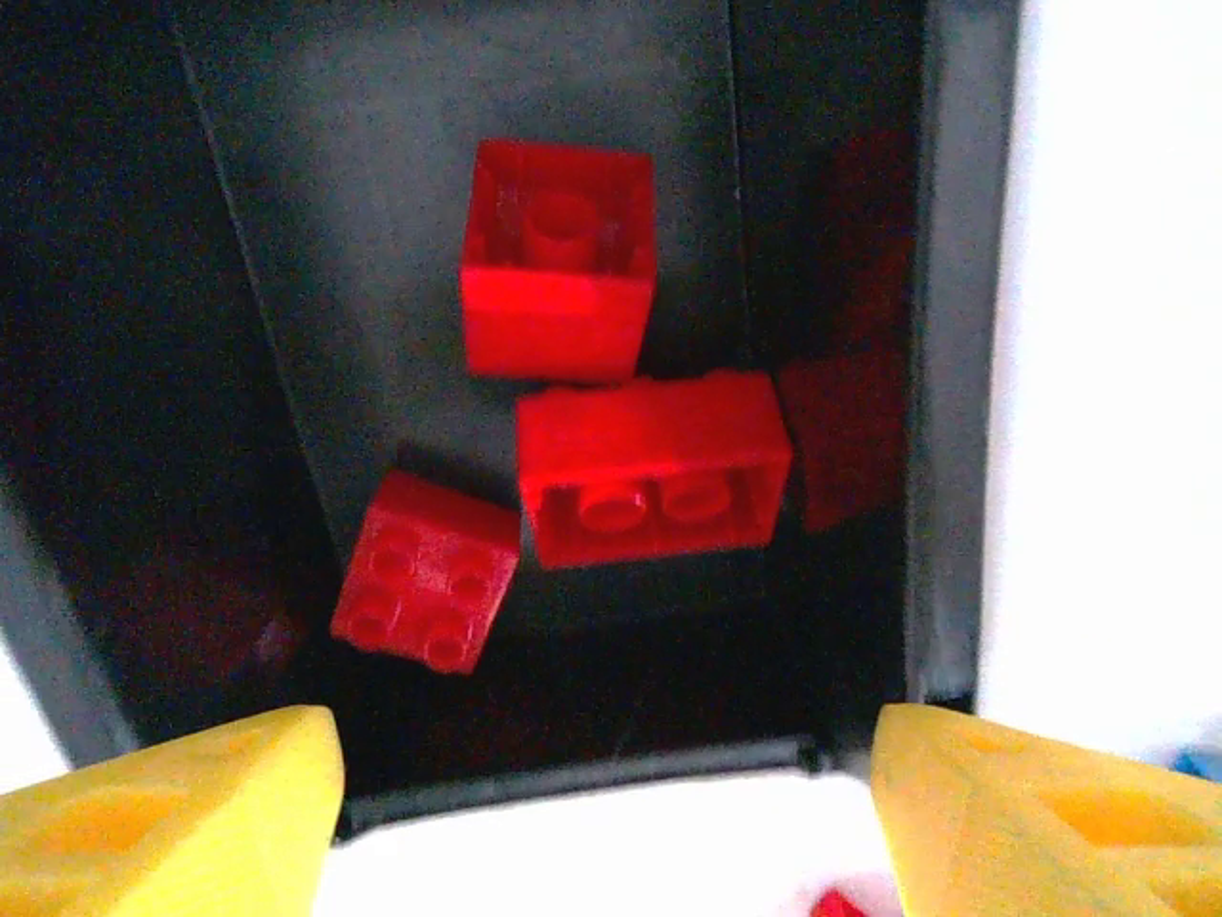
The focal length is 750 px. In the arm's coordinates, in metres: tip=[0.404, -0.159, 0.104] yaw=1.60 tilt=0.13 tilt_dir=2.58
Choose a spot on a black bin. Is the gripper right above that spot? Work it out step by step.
Black bin: pixel (235, 180)
Where the gripper would land: (582, 547)
Error right in the picture: about -0.063 m
Error up in the picture: about 0.068 m
Picture right, in the arm's axes = (cos(yaw), sin(yaw)) = (cos(1.60), sin(1.60)) = (-0.029, 1.000)
Picture up, in the arm's axes = (-sin(yaw), cos(yaw)) = (-1.000, -0.029)
Move = error right * picture right + error up * picture up = -0.063 * (-0.029, 1.000) + 0.068 * (-1.000, -0.029) = (-0.066, -0.065) m
Goal = tip + move = (0.404, -0.159) + (-0.066, -0.065) = (0.338, -0.224) m
Length of the move = sqrt((-0.066)^2 + (-0.065)^2) = 0.093 m
Lined up (within 0.02 m)? 0.093 >= 0.02, so no
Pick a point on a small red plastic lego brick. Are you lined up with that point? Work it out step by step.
Small red plastic lego brick: pixel (558, 247)
Where the gripper would land: (582, 547)
Error right in the picture: about -0.003 m
Error up in the picture: about 0.056 m
Picture right, in the arm's axes = (cos(yaw), sin(yaw)) = (cos(1.60), sin(1.60)) = (-0.029, 1.000)
Picture up, in the arm's axes = (-sin(yaw), cos(yaw)) = (-1.000, -0.029)
Move = error right * picture right + error up * picture up = -0.003 * (-0.029, 1.000) + 0.056 * (-1.000, -0.029) = (-0.056, -0.005) m
Goal = tip + move = (0.404, -0.159) + (-0.056, -0.005) = (0.348, -0.164) m
Length of the move = sqrt((-0.056)^2 + (-0.005)^2) = 0.056 m
Lined up (within 0.02 m)? 0.056 >= 0.02, so no
